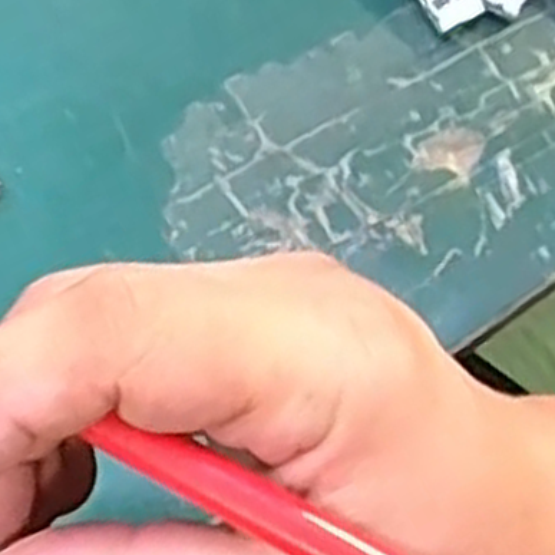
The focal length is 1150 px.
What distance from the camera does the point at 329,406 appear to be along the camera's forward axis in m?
0.170

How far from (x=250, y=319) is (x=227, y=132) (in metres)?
0.184

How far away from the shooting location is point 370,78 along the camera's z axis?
0.354 m

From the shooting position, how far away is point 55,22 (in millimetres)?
354

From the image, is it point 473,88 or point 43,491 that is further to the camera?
point 473,88

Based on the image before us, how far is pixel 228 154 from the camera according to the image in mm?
339

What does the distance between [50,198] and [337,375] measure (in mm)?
181

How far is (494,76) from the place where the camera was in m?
0.354

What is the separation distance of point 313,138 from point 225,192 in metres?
0.032

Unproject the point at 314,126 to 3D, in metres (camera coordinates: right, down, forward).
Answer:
(0.011, -0.045, 0.346)

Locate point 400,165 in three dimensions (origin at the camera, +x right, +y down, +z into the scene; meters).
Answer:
(0.036, -0.032, 0.340)

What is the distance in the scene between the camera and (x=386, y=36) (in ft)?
1.177

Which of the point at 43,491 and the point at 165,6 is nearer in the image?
the point at 43,491

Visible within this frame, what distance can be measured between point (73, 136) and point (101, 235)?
0.033 meters

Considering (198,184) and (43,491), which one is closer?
(43,491)

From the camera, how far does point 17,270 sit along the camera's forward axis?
0.321m

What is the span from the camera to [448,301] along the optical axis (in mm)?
327

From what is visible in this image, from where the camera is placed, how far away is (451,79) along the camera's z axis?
35.3 cm

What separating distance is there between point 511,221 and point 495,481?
162 millimetres

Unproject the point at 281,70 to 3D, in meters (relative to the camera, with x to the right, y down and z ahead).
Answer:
(0.001, -0.062, 0.351)
